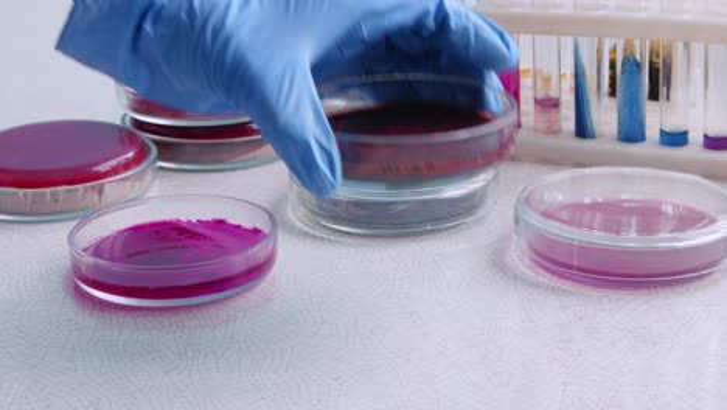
> What distance is the test tube @ (674, 93) from the camera at (cm)? No need to be exact.
99 cm
> How far is the test tube @ (674, 93) away from the spot at pixel (132, 247) (cm)? No need to be exact.
35 cm
> What is the distance between the camera and the spot at pixel (651, 20) (cm)? No need to be exact.
96 cm
> At what distance from the camera does the spot at pixel (132, 247) appear (cm)? No need to be exact.
88 cm
> How far away from the viewer does the spot at pixel (468, 277) sit (cm)? No need to be exact.
87 cm
> Checking: how far is the spot at pixel (701, 280) from my camera right now (cm)? No need to be exact.
85 cm
